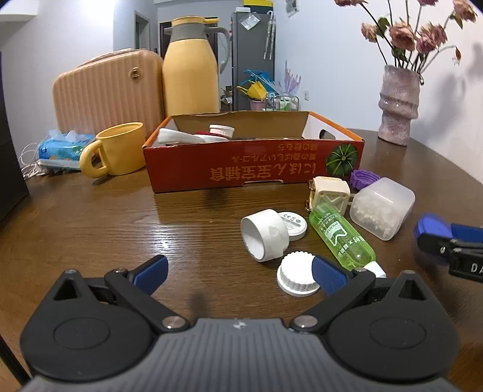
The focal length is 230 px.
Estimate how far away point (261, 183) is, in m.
0.333
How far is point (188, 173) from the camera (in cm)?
30.1
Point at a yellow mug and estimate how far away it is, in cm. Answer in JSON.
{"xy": [119, 143], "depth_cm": 34.0}
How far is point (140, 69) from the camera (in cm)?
41.1
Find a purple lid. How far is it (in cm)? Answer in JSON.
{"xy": [361, 178], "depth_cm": 31.5}
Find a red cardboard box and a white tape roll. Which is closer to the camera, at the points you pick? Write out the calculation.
Red cardboard box: pixel (317, 147), depth ≈ 30.1 cm
White tape roll: pixel (264, 229), depth ≈ 18.3 cm
Depths: 18.3 < 30.1
Answer: white tape roll
